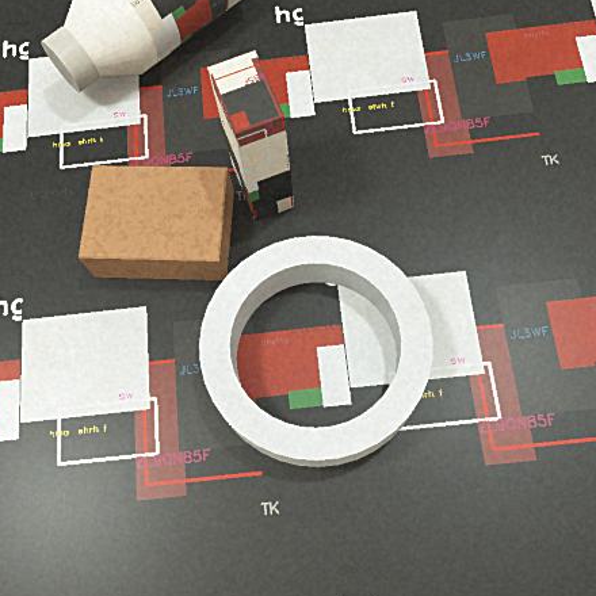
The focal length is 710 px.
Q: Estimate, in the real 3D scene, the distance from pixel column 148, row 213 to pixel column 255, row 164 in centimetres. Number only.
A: 6.1
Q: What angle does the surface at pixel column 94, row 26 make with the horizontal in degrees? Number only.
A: 39
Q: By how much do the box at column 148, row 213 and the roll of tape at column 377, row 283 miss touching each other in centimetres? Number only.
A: 0.7
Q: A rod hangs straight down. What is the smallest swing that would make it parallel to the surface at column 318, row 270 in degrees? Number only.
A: 1
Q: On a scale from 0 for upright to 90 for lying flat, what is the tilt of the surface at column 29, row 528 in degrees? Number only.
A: 90
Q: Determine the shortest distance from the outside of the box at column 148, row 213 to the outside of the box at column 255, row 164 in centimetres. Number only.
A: 0.4
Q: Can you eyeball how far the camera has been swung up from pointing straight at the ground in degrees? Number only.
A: 20
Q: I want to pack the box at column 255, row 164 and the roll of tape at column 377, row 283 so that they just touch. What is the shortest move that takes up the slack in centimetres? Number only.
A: 2.6
